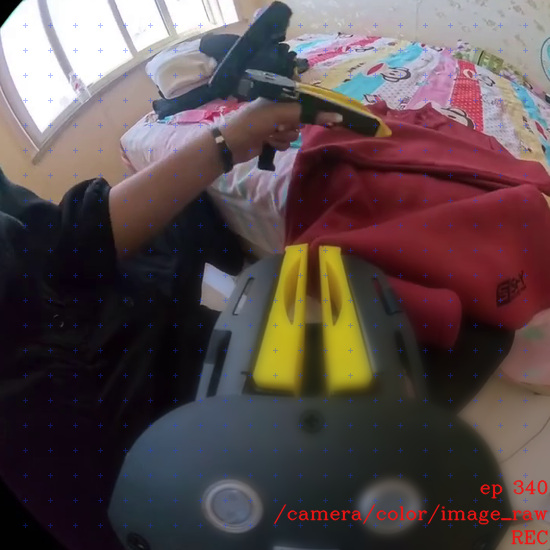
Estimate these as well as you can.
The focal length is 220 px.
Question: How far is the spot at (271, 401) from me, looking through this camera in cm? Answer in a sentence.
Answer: In this image, the depth of the spot at (271, 401) is roughly 5.2 cm.

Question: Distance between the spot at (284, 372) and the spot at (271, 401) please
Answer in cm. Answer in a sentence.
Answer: The 3D distance between the spot at (284, 372) and the spot at (271, 401) comes to 1.3 cm.

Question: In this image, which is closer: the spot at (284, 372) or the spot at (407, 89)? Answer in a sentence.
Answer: Of the spot at (284, 372) and the spot at (407, 89), the camera is closer to the spot at (284, 372).

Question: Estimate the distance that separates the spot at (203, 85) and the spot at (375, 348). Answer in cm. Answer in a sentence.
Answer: A straight line from the spot at (203, 85) to the spot at (375, 348) would be 95.1 cm long.

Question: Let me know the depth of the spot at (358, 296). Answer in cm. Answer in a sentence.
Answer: The camera sees the spot at (358, 296) at a depth of 8.4 cm.

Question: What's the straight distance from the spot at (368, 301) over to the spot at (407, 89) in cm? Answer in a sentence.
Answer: In the real scene, the spot at (368, 301) and the spot at (407, 89) are separated by 80.9 cm, point to point.

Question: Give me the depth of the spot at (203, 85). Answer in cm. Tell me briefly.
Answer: The spot at (203, 85) is at a depth of 59.7 cm.

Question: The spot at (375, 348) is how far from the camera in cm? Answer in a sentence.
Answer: The range from the camera to the spot at (375, 348) is 6.6 cm.

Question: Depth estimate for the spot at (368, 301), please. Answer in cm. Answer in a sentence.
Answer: In this image, the depth of the spot at (368, 301) is roughly 8.1 cm.

